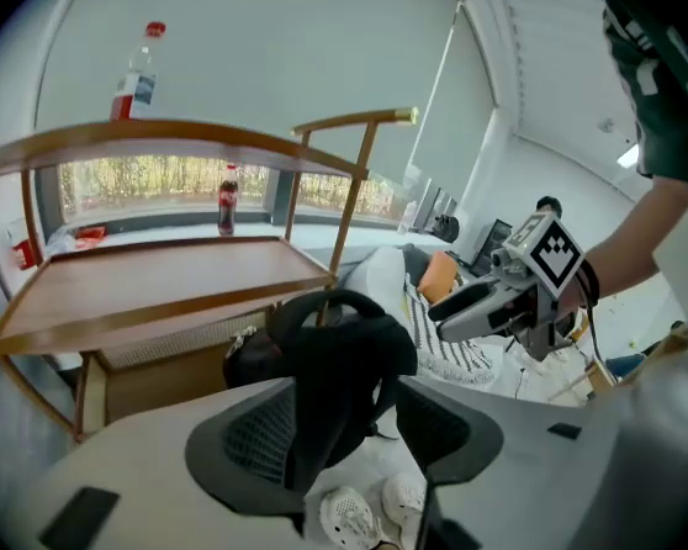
What's the depth of point (485, 172) in this frame (cm)? No need to be exact. ~227 cm
Could you check which is nearer to the camera, point (397, 154) or point (442, 176)? point (397, 154)
How much farther away does point (437, 146) sit than point (326, 201) (cm)? No need to be exact. ~20 cm
Tell me the distance from the viewpoint to point (434, 292). Report lengths in cm. No need to be exact. ~106 cm
If you measured straight from point (485, 172) to point (442, 176) with a ruler, what would you get (cm)? No need to be exact. ~138 cm
Give the depth of point (328, 151) relative to the camera. Report lengths in cm. No need to be exact. ~79 cm
